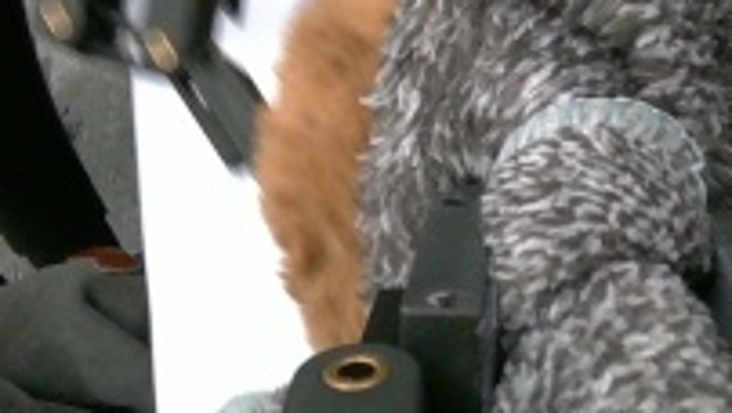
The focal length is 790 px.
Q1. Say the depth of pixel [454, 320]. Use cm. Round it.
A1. 7 cm

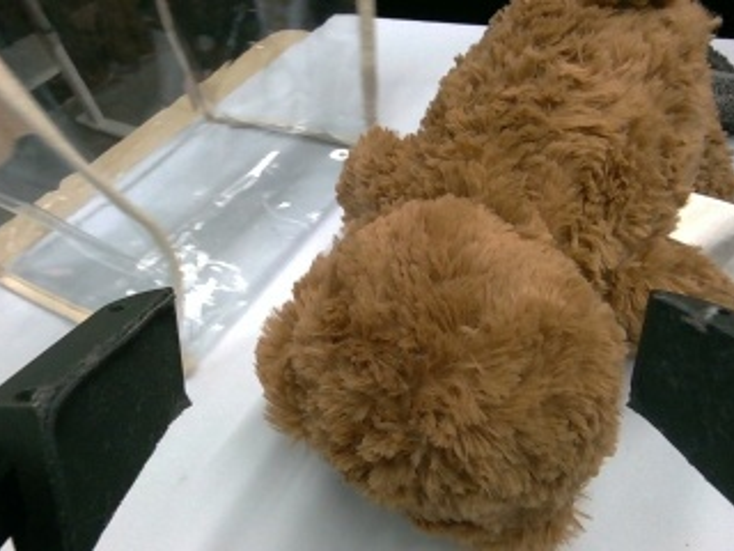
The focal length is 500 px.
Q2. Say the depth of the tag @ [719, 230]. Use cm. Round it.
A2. 23 cm

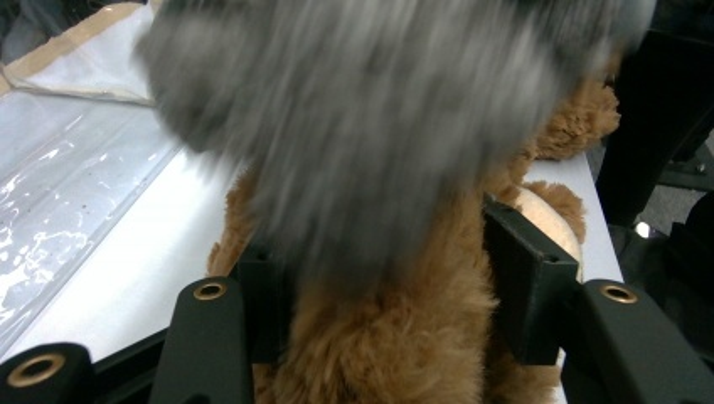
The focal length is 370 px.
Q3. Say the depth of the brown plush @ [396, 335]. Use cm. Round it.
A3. 7 cm

